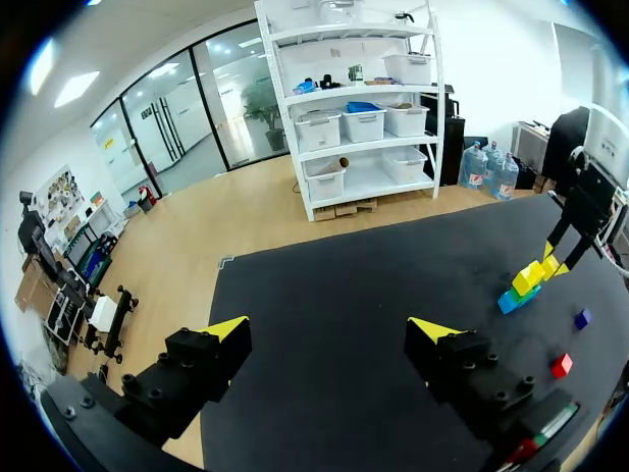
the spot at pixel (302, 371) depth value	27.1 centimetres
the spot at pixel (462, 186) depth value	173.5 centimetres
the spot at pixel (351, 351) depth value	28.3 centimetres
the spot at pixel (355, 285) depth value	37.0 centimetres
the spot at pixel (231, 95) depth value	233.1 centimetres
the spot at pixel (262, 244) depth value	167.2 centimetres
